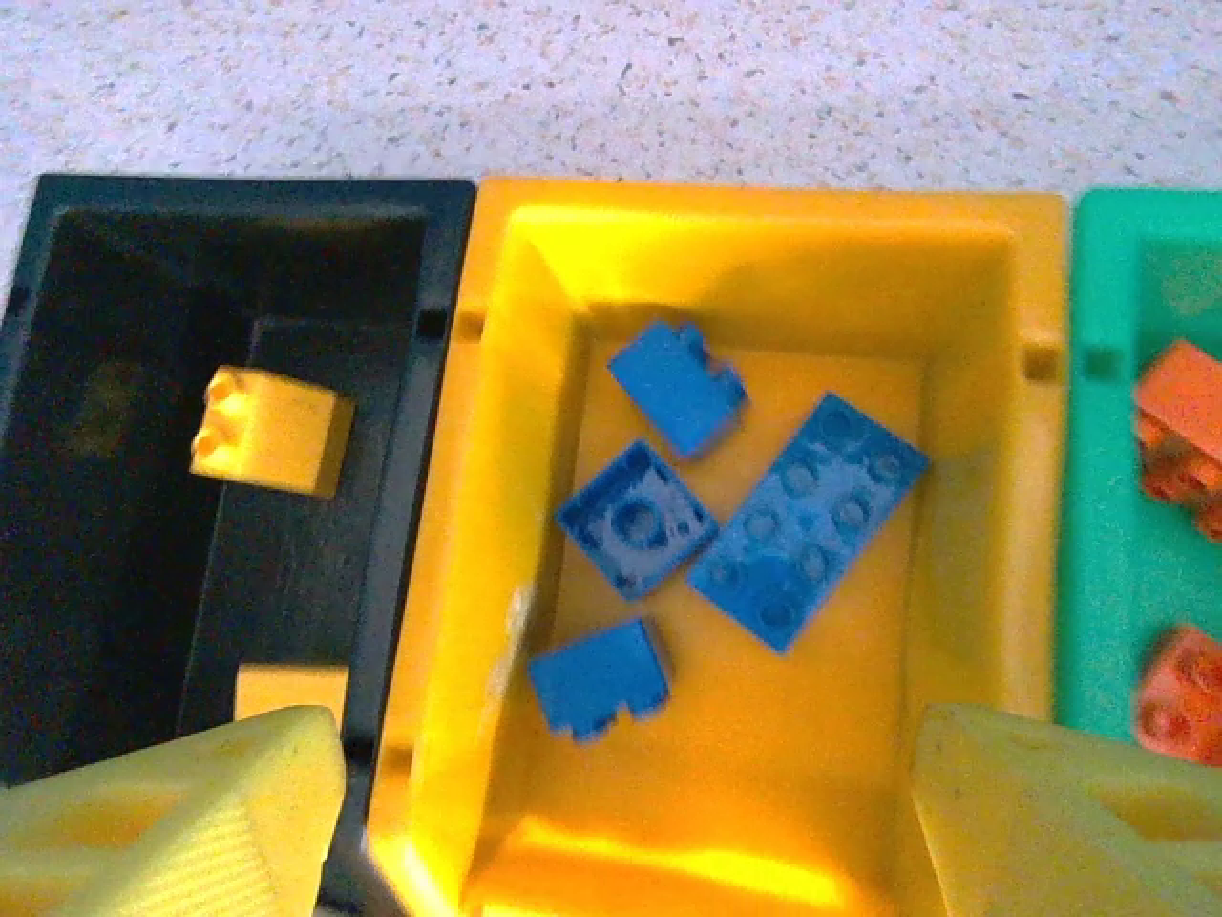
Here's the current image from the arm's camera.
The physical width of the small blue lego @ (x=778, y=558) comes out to 3.0 centimetres.
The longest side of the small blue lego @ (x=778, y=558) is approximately 6.2 centimetres.
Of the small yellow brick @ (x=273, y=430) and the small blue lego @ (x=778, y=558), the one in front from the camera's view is the small blue lego.
